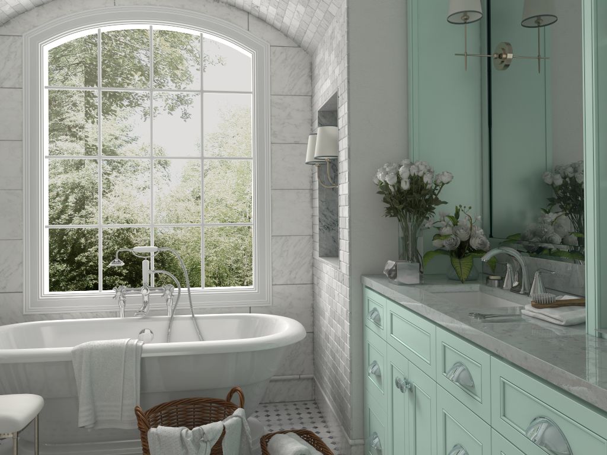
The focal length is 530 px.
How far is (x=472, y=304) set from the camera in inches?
103

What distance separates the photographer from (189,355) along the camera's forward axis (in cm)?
300

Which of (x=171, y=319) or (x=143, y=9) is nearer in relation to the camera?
(x=171, y=319)

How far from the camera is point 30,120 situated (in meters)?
3.87

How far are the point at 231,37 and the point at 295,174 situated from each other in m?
1.18

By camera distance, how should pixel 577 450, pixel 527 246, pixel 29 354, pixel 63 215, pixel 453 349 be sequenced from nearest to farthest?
1. pixel 577 450
2. pixel 453 349
3. pixel 527 246
4. pixel 29 354
5. pixel 63 215

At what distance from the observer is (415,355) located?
2.17 m

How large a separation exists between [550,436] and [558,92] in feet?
5.40

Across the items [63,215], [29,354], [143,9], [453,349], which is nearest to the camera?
[453,349]

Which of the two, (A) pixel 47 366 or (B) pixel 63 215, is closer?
(A) pixel 47 366

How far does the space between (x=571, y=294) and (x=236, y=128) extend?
748 cm

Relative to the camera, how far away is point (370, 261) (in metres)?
3.01

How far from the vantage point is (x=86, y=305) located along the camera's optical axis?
3.92m

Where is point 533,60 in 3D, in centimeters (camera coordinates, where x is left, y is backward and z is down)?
(-112, -256, -71)

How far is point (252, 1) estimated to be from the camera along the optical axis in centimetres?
389

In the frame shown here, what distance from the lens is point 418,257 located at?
108 inches

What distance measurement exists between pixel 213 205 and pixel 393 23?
6.49m

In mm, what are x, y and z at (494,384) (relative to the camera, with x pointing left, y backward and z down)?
(-557, -1534, 524)

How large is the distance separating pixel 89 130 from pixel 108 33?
1677mm

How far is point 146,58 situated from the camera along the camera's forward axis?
895cm

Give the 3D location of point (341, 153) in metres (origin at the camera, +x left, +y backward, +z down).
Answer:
(-0.23, -3.16, -0.31)

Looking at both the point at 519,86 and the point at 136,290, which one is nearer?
the point at 519,86

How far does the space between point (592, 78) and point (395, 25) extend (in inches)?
66.5
